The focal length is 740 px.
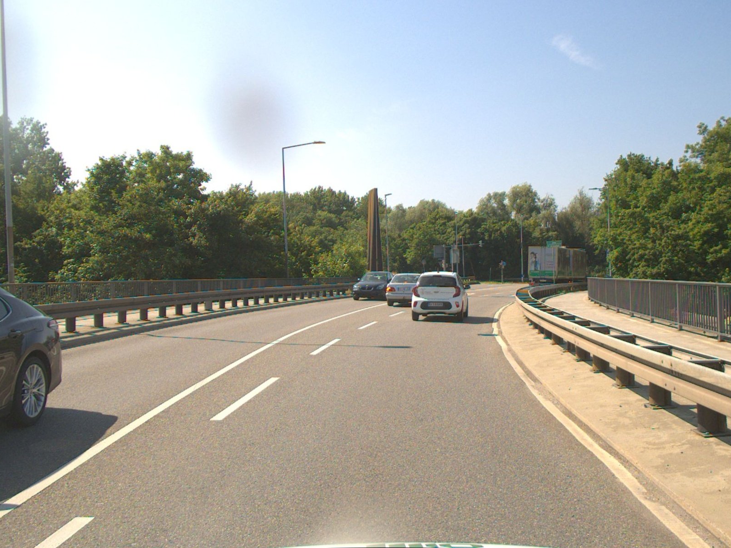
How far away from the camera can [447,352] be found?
46.9 ft

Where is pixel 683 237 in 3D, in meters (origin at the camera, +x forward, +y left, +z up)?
(50.60, -22.06, 2.41)

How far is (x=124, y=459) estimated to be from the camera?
621 cm

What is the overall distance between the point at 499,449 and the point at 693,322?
376 inches

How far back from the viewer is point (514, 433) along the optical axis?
282 inches

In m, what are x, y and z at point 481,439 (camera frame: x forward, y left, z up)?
(6.92, -1.09, -1.48)

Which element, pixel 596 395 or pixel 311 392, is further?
pixel 311 392

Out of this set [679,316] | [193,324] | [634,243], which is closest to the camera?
[679,316]

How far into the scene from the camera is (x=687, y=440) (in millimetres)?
6238

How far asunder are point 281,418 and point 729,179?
60.3m

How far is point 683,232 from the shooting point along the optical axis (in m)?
50.2

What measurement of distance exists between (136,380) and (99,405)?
2035 millimetres

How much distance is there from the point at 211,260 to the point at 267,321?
2034cm

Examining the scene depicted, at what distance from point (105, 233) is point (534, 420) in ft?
117

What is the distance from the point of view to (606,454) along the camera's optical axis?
241 inches

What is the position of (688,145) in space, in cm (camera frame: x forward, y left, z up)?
(7501, -3324, 1261)

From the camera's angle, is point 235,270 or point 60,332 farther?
point 235,270

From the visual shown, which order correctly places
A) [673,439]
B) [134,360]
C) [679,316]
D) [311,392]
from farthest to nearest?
1. [679,316]
2. [134,360]
3. [311,392]
4. [673,439]

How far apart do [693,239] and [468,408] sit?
4712cm

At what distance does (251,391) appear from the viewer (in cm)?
965

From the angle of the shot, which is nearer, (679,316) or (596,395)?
(596,395)

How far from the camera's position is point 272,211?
47209mm

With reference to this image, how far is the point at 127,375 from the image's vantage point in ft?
36.6
